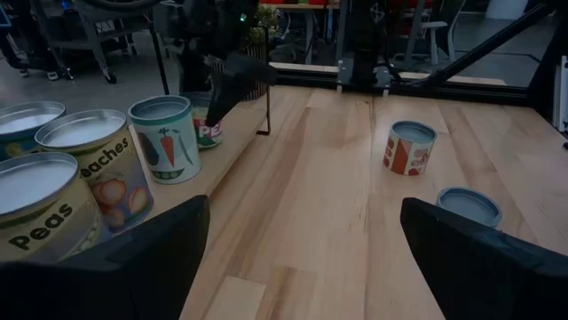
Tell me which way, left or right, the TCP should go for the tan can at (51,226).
left

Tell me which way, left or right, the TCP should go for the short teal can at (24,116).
left

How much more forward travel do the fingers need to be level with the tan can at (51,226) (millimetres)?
56 millimetres

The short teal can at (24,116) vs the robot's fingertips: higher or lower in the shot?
higher

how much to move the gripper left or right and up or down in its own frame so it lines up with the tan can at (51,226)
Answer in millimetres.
left 156 millimetres, down 42 millimetres

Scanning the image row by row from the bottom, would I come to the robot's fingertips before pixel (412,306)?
no

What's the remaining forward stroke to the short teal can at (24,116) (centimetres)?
15.7 centimetres

